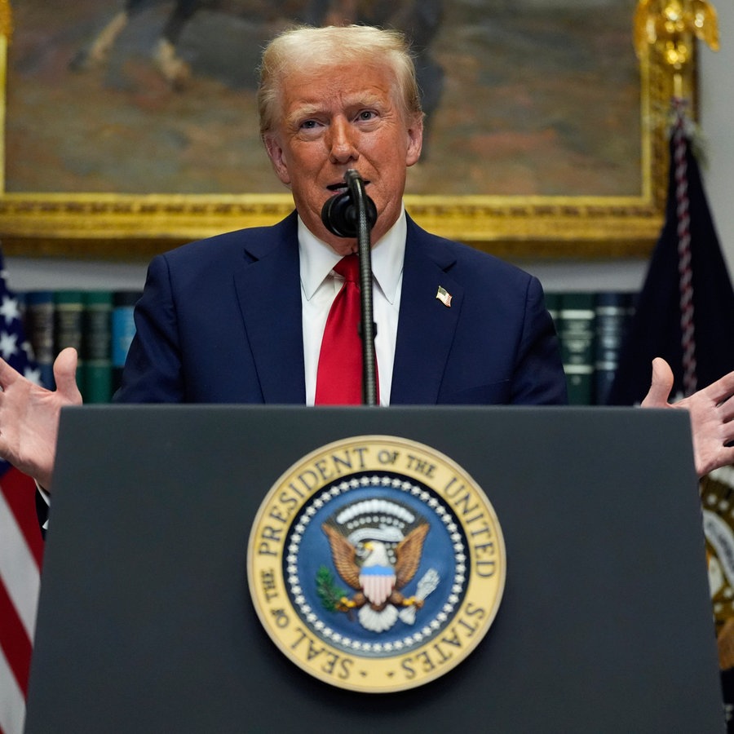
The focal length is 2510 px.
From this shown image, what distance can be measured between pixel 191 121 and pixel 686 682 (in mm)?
6074

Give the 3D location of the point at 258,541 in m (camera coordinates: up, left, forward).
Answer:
(-0.18, 0.11, 2.62)

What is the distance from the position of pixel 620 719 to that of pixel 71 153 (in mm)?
6071

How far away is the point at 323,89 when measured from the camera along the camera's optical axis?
15.3ft

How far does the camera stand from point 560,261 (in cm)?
855

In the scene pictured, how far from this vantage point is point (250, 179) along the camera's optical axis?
27.8 ft

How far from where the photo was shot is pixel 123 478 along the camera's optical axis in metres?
2.74

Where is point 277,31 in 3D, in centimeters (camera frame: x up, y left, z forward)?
(115, 31, 859)

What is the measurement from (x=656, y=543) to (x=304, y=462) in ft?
1.30

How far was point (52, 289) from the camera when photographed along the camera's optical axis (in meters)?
8.34

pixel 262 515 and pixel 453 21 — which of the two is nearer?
pixel 262 515

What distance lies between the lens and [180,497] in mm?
2723

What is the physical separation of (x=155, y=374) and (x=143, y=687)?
1.79m

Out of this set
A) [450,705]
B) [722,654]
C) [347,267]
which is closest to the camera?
[450,705]

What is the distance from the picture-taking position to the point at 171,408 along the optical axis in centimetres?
278

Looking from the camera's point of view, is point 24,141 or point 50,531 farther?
point 24,141

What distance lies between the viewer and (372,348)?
3283 millimetres

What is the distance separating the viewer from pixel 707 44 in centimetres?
822

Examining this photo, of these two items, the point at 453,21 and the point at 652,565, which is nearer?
the point at 652,565

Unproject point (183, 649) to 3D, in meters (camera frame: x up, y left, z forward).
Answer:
(-0.30, 0.19, 2.62)

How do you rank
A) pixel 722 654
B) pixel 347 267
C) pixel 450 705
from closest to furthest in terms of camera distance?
pixel 450 705, pixel 347 267, pixel 722 654

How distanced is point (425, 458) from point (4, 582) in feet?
15.9

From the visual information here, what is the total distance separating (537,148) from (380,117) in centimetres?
398
